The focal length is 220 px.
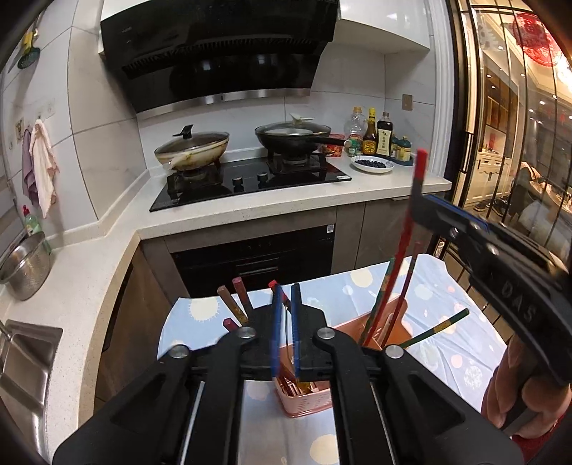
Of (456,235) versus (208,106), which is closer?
(456,235)

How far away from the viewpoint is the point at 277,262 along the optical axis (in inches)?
31.77

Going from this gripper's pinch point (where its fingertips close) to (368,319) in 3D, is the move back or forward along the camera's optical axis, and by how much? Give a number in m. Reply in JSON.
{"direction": "forward", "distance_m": 0.105}

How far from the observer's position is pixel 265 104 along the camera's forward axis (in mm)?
995

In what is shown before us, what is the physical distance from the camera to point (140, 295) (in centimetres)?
54.3

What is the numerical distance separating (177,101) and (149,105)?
0.141 metres

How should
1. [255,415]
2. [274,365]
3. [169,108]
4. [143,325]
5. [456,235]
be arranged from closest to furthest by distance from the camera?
[274,365] → [456,235] → [255,415] → [143,325] → [169,108]

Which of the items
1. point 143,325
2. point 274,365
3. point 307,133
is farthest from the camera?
point 307,133

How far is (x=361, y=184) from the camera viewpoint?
2.520ft

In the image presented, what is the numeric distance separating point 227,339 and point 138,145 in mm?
1190

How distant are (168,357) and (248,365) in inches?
1.19

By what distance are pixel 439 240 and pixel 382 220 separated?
0.540 metres

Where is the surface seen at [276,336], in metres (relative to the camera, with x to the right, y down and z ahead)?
(-0.004, 0.042, 0.083)

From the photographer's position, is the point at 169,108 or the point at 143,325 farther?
the point at 169,108

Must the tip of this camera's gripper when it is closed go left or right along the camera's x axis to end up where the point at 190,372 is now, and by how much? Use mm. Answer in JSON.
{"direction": "left", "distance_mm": 35}

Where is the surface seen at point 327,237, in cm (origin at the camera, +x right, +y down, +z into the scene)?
(15.3, 2.0, 80.8)

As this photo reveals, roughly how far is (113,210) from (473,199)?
345.3 cm

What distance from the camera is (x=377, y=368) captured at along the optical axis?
0.060 meters

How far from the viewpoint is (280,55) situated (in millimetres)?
740

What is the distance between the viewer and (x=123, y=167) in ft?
2.388

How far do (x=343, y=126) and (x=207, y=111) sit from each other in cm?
76.6

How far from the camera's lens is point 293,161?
35.59 inches

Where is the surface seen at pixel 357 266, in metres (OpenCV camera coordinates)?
(0.317, 0.152, 0.942)

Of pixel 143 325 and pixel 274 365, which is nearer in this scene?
pixel 274 365

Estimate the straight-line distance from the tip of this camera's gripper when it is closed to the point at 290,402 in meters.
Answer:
0.146

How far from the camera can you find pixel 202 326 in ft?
1.210

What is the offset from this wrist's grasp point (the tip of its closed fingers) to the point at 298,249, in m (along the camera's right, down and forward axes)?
(0.045, 0.028, 0.672)
